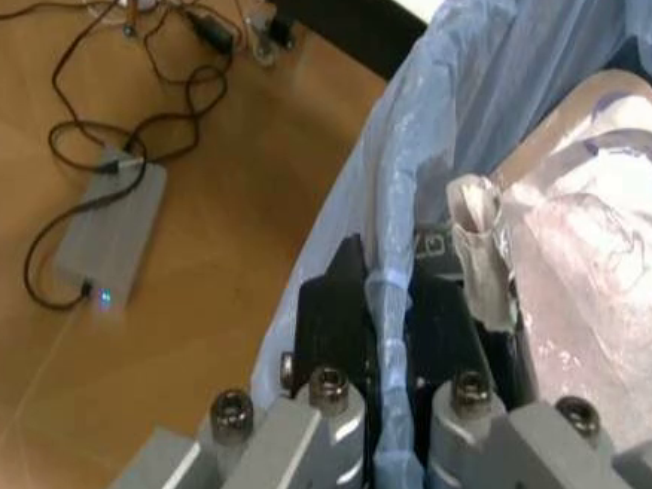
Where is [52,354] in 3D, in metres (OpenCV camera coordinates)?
(-0.481, 0.146, 0.849)

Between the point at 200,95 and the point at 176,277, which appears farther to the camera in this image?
the point at 200,95

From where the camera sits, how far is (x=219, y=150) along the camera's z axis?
3.960 feet

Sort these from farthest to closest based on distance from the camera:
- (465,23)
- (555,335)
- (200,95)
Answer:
(200,95)
(555,335)
(465,23)

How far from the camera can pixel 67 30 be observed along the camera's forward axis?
1.196 meters

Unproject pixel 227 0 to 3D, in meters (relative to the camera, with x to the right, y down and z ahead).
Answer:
(-0.297, -0.551, 1.478)

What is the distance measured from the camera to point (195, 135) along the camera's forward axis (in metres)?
1.197

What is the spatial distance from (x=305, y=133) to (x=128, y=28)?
1.637ft

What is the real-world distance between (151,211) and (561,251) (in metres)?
0.957

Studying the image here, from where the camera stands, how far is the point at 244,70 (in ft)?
4.502

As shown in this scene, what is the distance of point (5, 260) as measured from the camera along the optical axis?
89.2 cm

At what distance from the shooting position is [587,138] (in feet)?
0.555

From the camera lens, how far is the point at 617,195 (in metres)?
0.168

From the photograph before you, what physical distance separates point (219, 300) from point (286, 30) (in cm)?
67.4

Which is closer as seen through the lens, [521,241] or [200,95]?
[521,241]

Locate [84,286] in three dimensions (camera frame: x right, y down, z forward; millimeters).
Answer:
(-459, 60, 918)

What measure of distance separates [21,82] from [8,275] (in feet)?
1.245

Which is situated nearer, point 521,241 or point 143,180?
point 521,241

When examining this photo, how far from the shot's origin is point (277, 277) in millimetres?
1099

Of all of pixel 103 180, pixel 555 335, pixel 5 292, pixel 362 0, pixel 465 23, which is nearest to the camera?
pixel 465 23

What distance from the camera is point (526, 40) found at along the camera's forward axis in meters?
0.144

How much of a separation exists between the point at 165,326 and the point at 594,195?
0.895m

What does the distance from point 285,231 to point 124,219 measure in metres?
0.363
